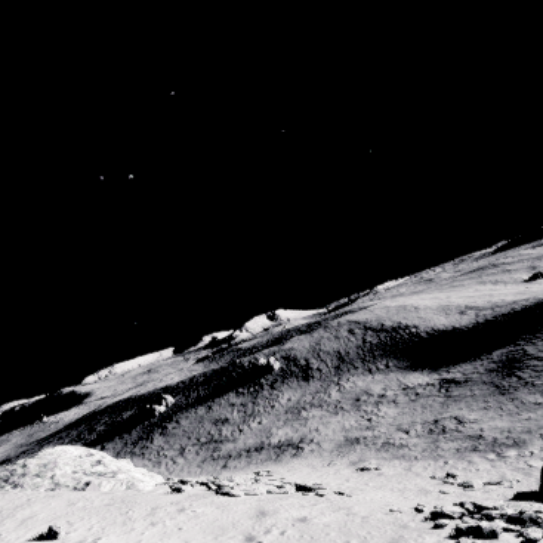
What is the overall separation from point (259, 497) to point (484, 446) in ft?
65.3

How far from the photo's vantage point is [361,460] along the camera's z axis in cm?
4194

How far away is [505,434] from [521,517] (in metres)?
22.8

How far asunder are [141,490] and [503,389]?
38.3 meters

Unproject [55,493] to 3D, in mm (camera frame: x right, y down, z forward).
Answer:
(-10152, 10794, 25263)

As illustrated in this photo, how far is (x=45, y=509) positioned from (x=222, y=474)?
3728 cm

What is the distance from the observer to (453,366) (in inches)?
2736

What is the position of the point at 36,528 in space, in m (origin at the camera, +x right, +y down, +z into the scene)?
(-8.21, 9.28, 18.89)

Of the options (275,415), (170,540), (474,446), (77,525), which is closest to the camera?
(170,540)

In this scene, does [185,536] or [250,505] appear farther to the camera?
[250,505]

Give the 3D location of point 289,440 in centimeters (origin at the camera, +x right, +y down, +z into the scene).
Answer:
(288, 2153, 6144)

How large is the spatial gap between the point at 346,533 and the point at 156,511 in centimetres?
874

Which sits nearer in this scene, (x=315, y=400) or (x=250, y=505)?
(x=250, y=505)

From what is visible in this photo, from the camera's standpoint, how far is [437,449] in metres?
38.3

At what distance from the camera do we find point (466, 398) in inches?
2014

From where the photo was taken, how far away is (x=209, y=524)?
17.8 meters

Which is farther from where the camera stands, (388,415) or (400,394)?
(400,394)

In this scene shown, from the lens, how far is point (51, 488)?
2628 cm

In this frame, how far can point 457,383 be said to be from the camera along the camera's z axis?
59334 mm

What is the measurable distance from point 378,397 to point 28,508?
2090 inches

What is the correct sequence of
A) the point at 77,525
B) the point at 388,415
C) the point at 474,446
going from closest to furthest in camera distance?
the point at 77,525, the point at 474,446, the point at 388,415

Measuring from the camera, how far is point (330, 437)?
56.3 metres

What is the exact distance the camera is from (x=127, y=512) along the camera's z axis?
2036 cm
